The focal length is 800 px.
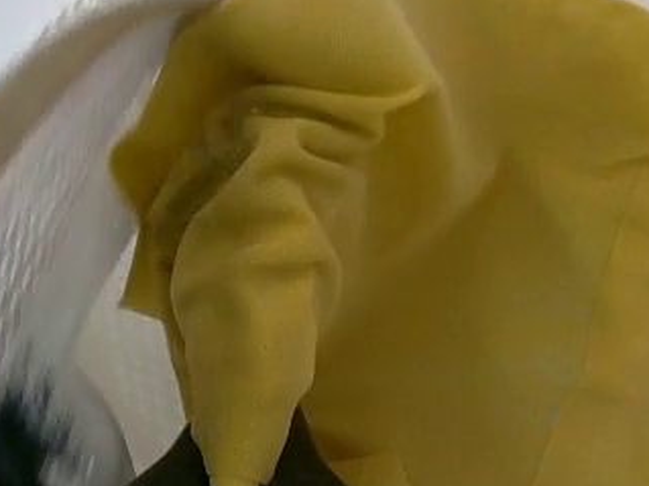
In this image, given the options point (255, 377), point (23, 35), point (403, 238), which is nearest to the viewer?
point (255, 377)

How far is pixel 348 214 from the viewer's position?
110mm

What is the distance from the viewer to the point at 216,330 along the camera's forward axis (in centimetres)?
10.0

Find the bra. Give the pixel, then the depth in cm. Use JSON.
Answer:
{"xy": [470, 228], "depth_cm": 13.6}

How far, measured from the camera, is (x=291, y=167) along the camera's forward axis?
4.09 inches

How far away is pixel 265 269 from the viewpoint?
0.328 feet

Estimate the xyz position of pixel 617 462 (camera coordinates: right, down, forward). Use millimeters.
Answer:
(55, 41, 149)

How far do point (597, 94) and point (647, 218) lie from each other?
24mm

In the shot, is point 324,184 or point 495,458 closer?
point 324,184

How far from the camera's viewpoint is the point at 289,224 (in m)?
0.10

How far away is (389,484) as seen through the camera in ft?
0.46

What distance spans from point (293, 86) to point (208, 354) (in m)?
0.04

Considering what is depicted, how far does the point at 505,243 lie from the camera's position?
0.14m

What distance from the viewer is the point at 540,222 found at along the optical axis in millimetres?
141

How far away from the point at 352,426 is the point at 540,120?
60 millimetres

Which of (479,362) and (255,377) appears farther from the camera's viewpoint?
(479,362)

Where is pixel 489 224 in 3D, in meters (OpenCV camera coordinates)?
(0.028, -0.003, 0.138)

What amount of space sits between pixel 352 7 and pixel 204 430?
0.06 metres
